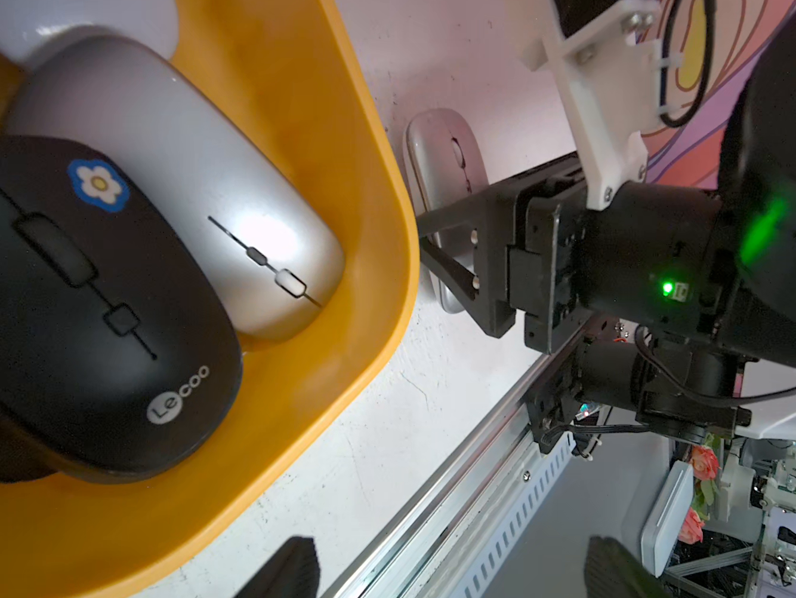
Relative to my fingers, the mouse at x=107, y=94 is on my left.
The remaining forward travel before the fingers are even with the mouse at x=107, y=94 is 7.1 cm.
The gripper, to aim squarely at the mouse at x=107, y=94, must move in the image up.
